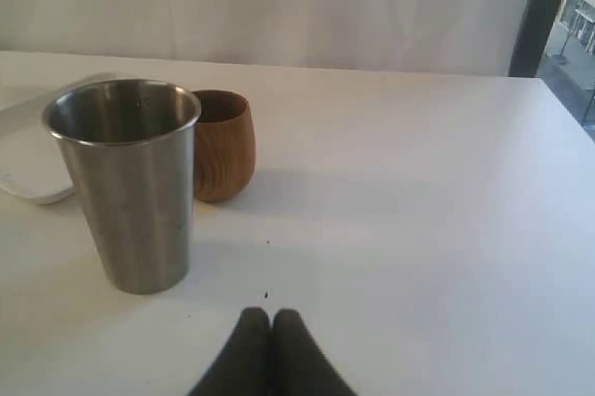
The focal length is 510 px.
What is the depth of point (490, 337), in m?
0.32
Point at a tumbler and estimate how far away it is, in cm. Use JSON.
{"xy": [133, 185], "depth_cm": 27.5}
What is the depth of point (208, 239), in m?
0.40
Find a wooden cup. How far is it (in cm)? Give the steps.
Location: (222, 144)
Endpoints: (223, 90), (226, 199)
Size in the image = √((226 - 223)² + (199 - 90)²) = 109 px
Real size ≈ 8.9 cm
Depth = focal length × real size / size in the image = 510 × 8.9 / 109 = 41.6 cm
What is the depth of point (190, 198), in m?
0.33
